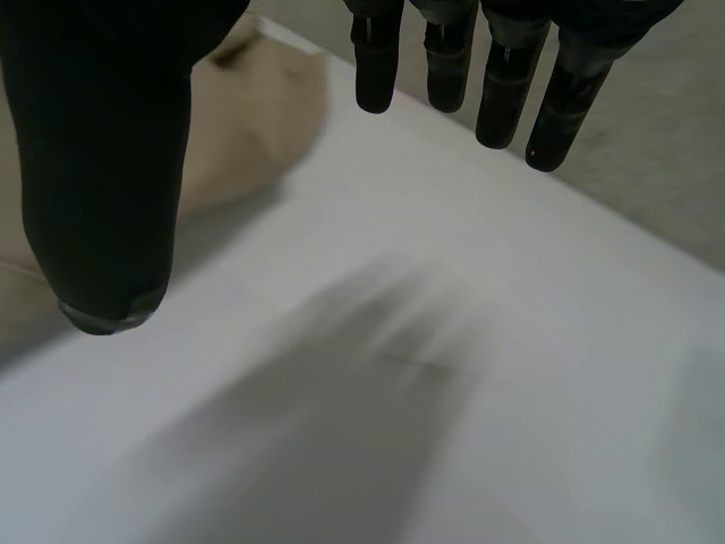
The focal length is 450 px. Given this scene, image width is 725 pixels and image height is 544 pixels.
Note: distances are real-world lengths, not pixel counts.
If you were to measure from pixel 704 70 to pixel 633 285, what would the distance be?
0.946 feet

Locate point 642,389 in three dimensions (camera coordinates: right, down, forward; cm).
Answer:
(18.9, 8.0, 29.4)

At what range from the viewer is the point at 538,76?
0.605 m

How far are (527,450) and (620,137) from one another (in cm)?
51.4

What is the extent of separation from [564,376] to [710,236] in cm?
43.9

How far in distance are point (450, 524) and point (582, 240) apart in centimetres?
38.8

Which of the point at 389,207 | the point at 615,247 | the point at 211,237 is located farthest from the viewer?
the point at 615,247

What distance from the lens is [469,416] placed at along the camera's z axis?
22.2 cm

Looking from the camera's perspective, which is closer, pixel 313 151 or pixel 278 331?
pixel 278 331

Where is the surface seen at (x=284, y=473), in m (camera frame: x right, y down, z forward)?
(-0.029, 0.080, 0.175)

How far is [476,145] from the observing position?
624 millimetres

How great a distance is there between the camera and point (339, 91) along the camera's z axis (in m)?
0.588

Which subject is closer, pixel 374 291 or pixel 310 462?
pixel 310 462

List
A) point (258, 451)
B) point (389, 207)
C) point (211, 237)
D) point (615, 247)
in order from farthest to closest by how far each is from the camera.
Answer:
point (615, 247) > point (389, 207) > point (211, 237) > point (258, 451)

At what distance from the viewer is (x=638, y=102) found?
555mm

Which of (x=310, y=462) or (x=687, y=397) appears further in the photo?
(x=687, y=397)

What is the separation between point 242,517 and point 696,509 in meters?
0.228

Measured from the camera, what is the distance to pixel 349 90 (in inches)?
24.12

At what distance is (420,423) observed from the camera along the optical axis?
0.683ft

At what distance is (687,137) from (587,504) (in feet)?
1.708

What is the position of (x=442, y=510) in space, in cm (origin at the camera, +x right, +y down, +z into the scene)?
(3.4, 9.8, 17.9)

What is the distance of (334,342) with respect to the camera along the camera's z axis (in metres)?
0.232

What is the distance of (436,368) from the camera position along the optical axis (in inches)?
9.44
